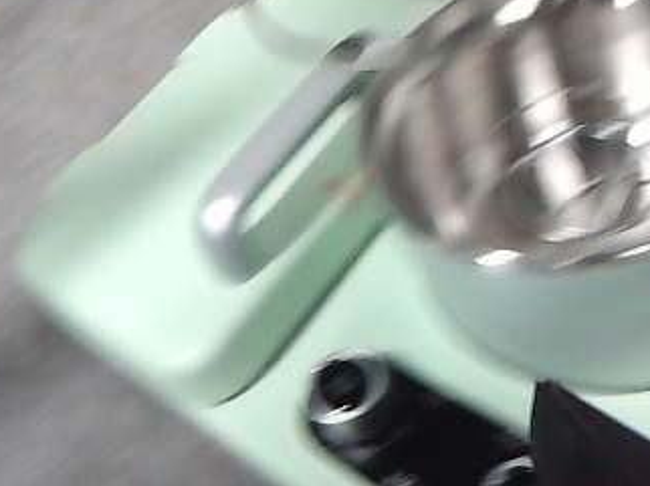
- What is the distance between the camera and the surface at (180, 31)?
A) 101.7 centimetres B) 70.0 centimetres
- B) 70.0 centimetres
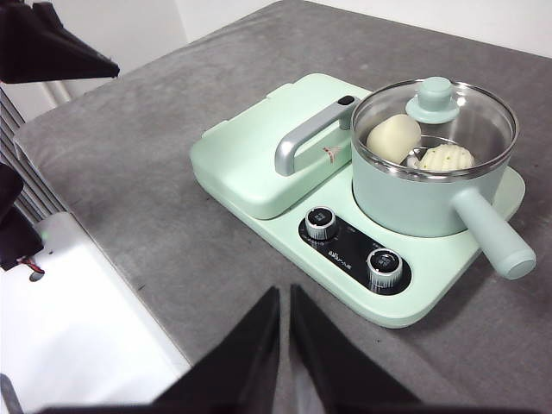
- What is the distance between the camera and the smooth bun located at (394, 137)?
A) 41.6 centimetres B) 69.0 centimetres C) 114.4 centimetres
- A) 41.6 centimetres
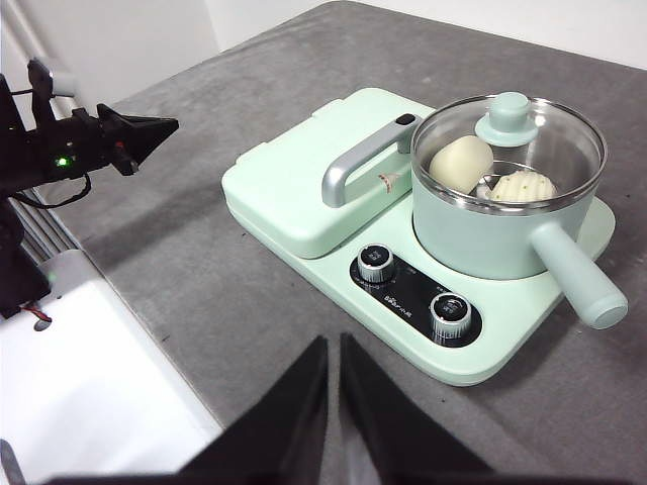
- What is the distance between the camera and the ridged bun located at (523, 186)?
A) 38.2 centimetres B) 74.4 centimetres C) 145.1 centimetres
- A) 38.2 centimetres
